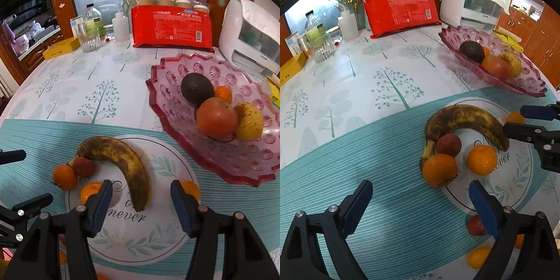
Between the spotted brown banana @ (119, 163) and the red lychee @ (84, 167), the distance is 2 inches.
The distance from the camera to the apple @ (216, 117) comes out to 7 inches.
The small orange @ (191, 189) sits 6 inches from the camera.
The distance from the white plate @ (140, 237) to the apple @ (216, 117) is 8 inches.
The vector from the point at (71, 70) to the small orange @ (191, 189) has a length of 17 inches.
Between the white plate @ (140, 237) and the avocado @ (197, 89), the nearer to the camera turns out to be the white plate.
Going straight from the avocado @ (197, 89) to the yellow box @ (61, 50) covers 23 inches.
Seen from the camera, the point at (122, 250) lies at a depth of 5 inches.
